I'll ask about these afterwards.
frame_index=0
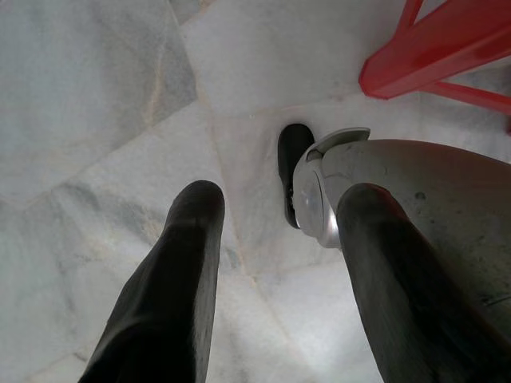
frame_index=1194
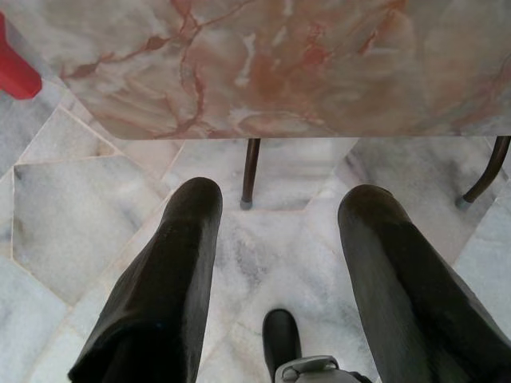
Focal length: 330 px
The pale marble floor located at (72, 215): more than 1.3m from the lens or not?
no
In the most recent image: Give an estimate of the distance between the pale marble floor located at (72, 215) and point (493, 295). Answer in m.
Best guess: 0.906m.
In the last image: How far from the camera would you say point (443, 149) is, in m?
It's about 0.745m away.
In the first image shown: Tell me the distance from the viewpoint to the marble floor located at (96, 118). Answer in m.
I'd say 0.627m.
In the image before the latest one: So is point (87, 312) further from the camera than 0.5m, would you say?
yes
